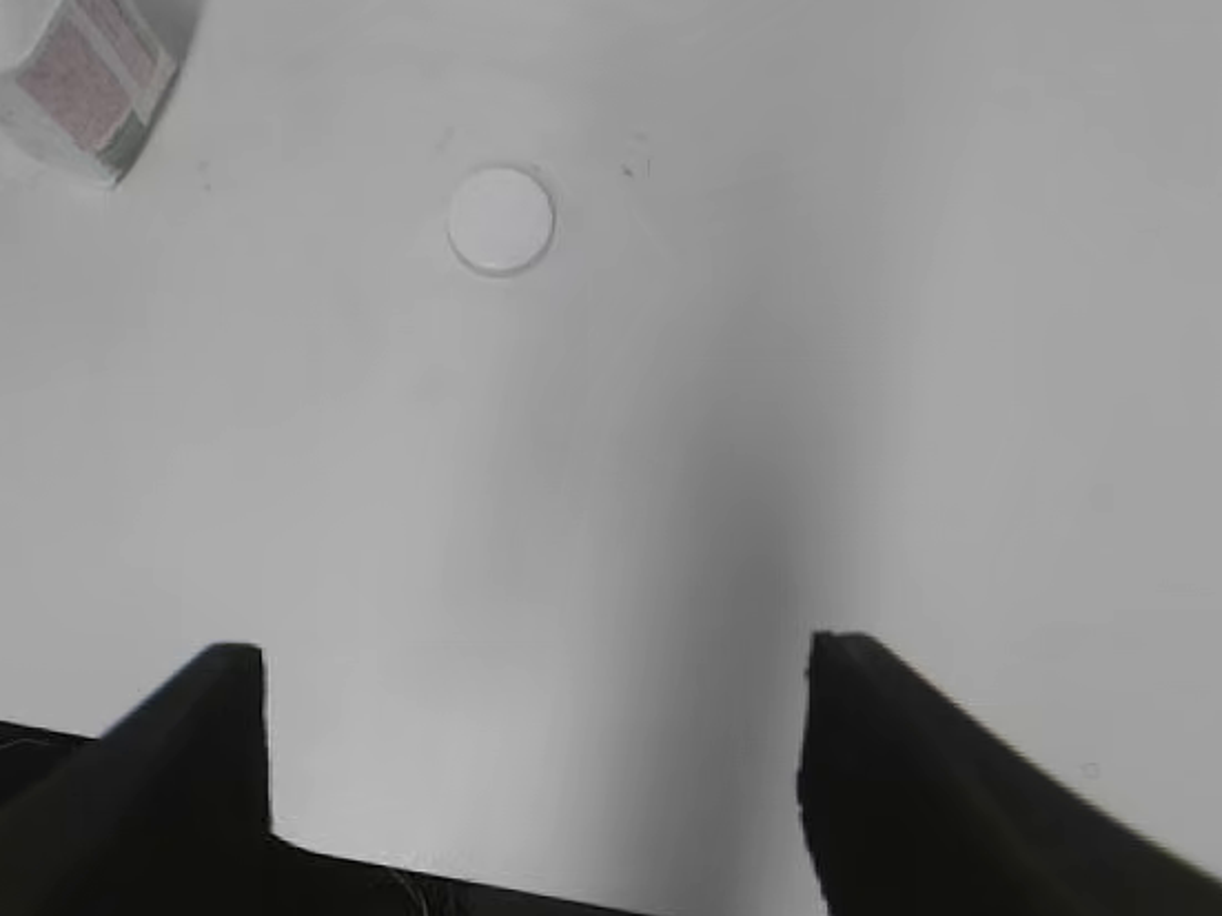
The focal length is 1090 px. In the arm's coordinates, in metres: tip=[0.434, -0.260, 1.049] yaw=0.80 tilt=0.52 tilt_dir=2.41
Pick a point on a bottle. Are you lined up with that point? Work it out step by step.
Bottle: at (58, 78)
Spot straight below the gripper: (543, 636)
Offset right in the picture ≈ -0.147 m
Offset up in the picture ≈ 0.172 m
Picture right, in the arm's axes = (cos(yaw), sin(yaw)) = (cos(0.80), sin(0.80)) = (0.697, 0.717)
Picture up, in the arm's axes = (-sin(yaw), cos(yaw)) = (-0.717, 0.697)
Move = offset right × picture right + offset up × picture up = -0.147 × (0.697, 0.717) + 0.172 × (-0.717, 0.697) = (-0.226, 0.014) m
New position = tip + move = (0.434, -0.260) + (-0.226, 0.014) = (0.208, -0.246) m
Distance to move = √((-0.226)² + 0.014²) = 0.226 m
Lined up (within 0.02 m)? 0.226 ≥ 0.02, so no
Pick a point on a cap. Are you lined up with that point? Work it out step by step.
Cap: at (500, 222)
Spot straight below the gripper: (543, 636)
Offset right in the picture ≈ -0.015 m
Offset up in the picture ≈ 0.152 m
Picture right, in the arm's axes = (cos(yaw), sin(yaw)) = (cos(0.80), sin(0.80)) = (0.697, 0.717)
Picture up, in the arm's axes = (-sin(yaw), cos(yaw)) = (-0.717, 0.697)
Move = offset right × picture right + offset up × picture up = -0.015 × (0.697, 0.717) + 0.152 × (-0.717, 0.697) = (-0.119, 0.095) m
New position = tip + move = (0.434, -0.260) + (-0.119, 0.095) = (0.315, -0.165) m
Distance to move = √((-0.119)² + 0.095²) = 0.152 m
Lined up (within 0.02 m)? 0.152 ≥ 0.02, so no
